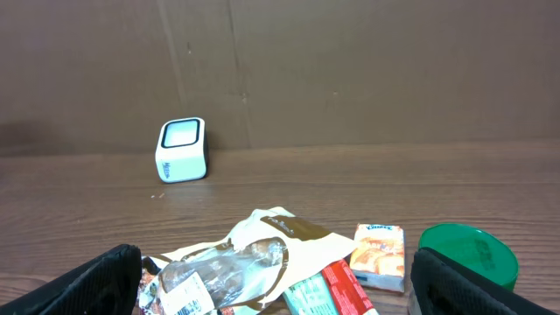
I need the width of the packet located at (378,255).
53 millimeters
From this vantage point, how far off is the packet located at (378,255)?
295 millimeters
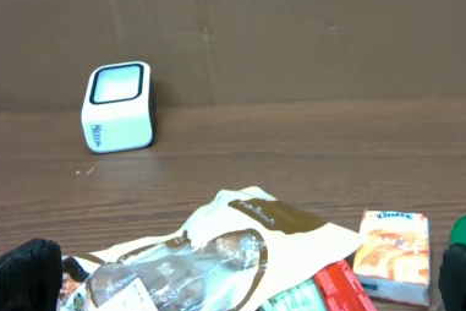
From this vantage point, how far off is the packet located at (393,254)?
295 millimeters
